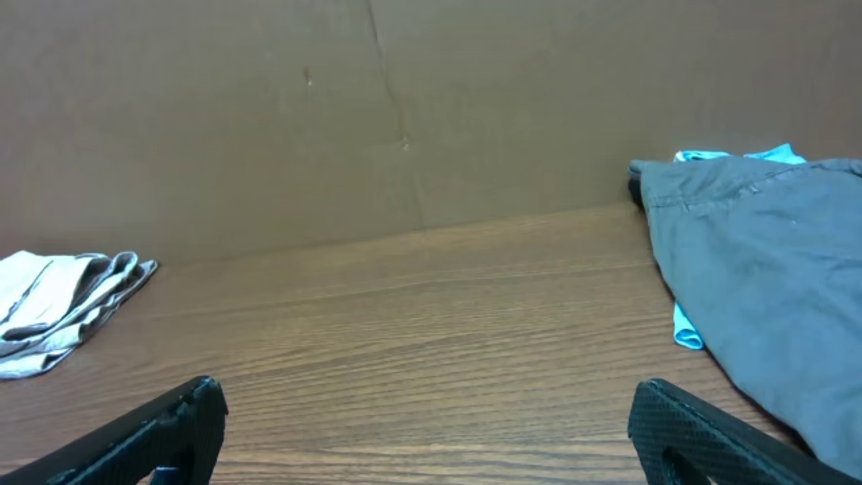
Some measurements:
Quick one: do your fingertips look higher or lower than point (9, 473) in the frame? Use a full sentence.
The fingertips are higher in the frame.
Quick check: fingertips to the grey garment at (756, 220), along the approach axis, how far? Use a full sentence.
The axial distance from the jaws to the grey garment at (756, 220) is 0.302 m.
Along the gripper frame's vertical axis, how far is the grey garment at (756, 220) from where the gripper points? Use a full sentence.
The TCP, moving up or down in the gripper frame to center on the grey garment at (756, 220), needs to go 0.077 m down.
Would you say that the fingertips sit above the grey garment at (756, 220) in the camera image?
No.
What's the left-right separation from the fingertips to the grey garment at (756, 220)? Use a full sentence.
The horizontal offset in the image from the tool tip to the grey garment at (756, 220) is 0.302 m to the right.
